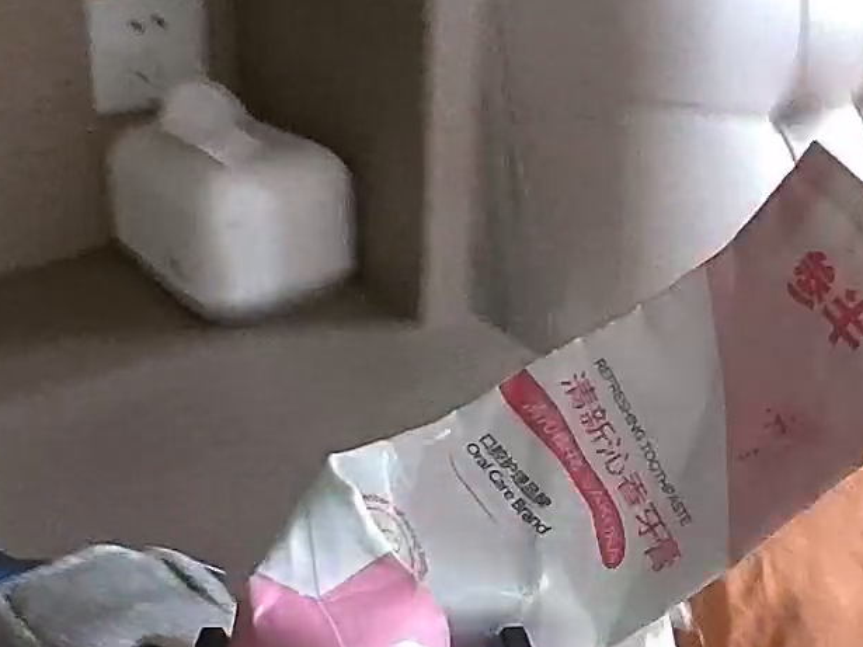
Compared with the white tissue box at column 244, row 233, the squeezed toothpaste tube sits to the right in the photo.
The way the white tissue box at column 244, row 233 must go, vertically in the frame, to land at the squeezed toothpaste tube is down.
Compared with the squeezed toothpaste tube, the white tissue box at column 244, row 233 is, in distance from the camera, farther.
